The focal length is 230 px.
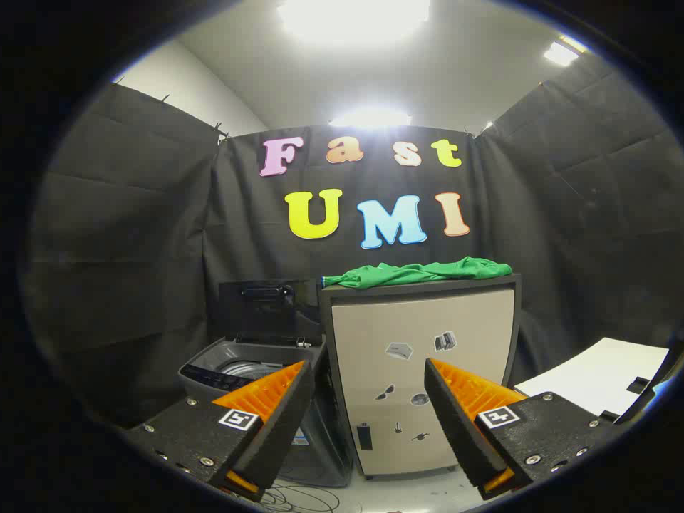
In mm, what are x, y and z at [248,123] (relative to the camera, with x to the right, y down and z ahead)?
(-1056, -1614, 1953)

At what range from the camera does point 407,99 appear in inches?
78.71

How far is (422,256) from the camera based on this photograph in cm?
118.6

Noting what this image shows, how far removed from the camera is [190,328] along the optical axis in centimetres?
91.3

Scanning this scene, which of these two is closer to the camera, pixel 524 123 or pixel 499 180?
pixel 524 123

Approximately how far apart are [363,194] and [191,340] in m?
1.277

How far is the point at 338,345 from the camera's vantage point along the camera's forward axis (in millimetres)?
419

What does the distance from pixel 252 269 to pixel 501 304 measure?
3.753 feet

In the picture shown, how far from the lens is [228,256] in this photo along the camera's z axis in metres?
1.167

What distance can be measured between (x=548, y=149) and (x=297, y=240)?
1.420 metres

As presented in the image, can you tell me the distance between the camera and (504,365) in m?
0.367

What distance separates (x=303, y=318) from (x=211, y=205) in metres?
0.998

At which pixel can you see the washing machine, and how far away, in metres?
[254, 371], 0.641 metres

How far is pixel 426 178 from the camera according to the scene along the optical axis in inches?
49.10

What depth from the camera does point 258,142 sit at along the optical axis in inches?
52.12

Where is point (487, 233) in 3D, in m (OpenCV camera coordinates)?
(0.818, -0.161, 1.134)

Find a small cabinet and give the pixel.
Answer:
[420,377]

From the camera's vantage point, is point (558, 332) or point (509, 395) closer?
point (509, 395)

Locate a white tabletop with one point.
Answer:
[605,380]

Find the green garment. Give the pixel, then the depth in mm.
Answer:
(427, 273), 417 mm
